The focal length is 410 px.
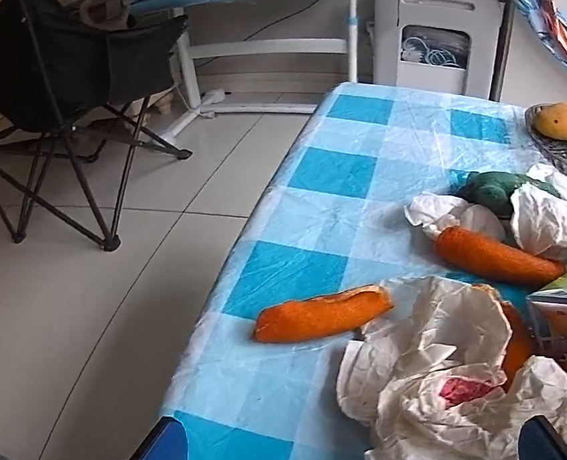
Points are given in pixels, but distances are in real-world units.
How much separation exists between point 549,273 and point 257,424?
0.555 ft

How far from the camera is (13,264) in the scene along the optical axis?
3.264ft

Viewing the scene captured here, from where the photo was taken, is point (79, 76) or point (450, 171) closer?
point (450, 171)

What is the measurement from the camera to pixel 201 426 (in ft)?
0.526

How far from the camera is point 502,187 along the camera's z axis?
221mm

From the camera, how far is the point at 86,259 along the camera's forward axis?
3.121 feet

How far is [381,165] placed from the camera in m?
0.301

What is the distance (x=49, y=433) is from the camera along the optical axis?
609 mm

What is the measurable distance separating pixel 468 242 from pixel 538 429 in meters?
0.137

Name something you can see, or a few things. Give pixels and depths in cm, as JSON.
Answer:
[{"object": "folding chair", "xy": [51, 70], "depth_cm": 70.3}, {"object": "carrot", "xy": [494, 255], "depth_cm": 19.9}]

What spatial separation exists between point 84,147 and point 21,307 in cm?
73.2

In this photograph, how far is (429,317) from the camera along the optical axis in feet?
0.549

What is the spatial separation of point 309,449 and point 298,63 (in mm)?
1490

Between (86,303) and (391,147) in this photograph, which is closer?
(391,147)

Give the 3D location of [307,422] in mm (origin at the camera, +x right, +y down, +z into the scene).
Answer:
(8, 79, 158)

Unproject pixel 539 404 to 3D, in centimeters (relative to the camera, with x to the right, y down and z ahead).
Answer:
(8.4, 5.6, 10.9)

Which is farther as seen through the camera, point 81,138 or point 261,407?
point 81,138

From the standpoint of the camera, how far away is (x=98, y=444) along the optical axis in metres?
0.586
